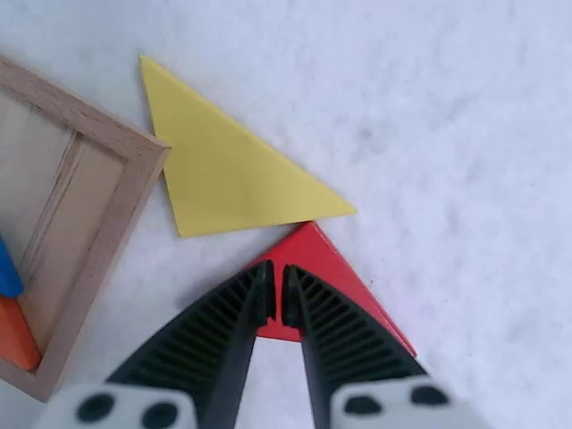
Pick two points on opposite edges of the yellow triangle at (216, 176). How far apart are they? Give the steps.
True size ≈ 4.7 cm
Opposite edges: (178, 230), (249, 132)
Apparent size = √((249 - 178)² + (230 - 132)²) = 121 px
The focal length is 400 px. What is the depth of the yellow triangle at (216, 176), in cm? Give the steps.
Depth = focal length × true size / apparent size = 400 × 4.7 / 121 = 15.5 cm
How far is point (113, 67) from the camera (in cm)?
15.2
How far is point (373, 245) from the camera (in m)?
0.16
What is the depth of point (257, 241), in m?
0.16
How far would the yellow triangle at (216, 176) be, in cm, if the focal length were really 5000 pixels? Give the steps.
Depth = focal length × true size / apparent size = 5000 × 4.7 / 121 = 194.2 cm
